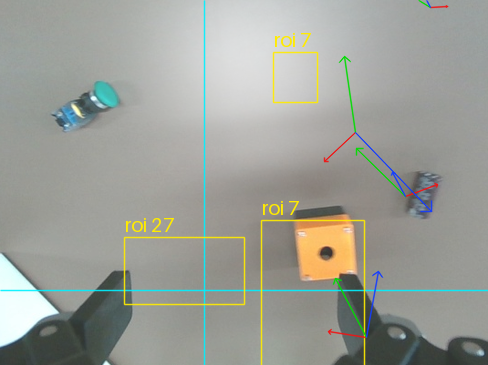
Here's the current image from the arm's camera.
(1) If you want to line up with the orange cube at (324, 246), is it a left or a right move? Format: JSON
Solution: {"estimate": "right"}
